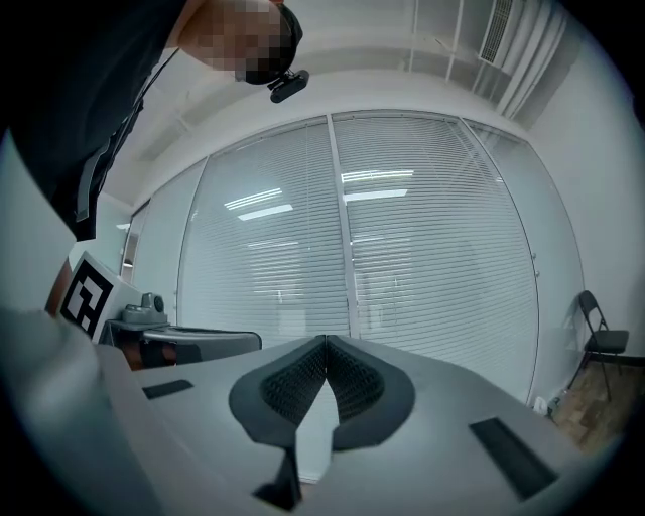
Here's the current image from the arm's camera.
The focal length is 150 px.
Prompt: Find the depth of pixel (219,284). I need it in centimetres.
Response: 67.4 cm

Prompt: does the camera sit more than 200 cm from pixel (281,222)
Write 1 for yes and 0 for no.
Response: 0

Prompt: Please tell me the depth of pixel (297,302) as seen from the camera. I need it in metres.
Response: 0.594 m

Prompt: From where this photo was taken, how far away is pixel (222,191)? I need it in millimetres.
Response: 821 mm

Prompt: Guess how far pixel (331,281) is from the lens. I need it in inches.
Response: 23.3 in

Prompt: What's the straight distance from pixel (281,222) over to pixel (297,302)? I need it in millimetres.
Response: 375 mm

